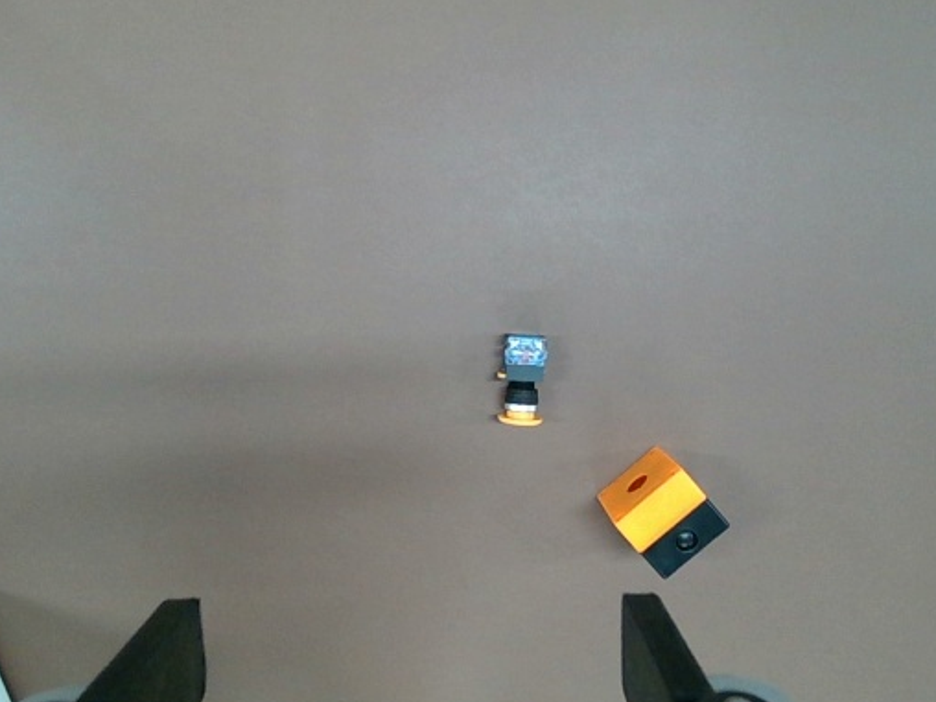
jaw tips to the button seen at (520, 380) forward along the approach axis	438 mm.
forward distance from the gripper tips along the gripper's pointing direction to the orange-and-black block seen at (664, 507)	393 mm.
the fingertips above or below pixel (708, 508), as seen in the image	Below.
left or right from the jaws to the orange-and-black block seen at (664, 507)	Right.
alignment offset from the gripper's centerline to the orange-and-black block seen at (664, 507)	Right 178 mm, then down 113 mm.
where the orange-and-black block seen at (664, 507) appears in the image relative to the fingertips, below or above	Above.
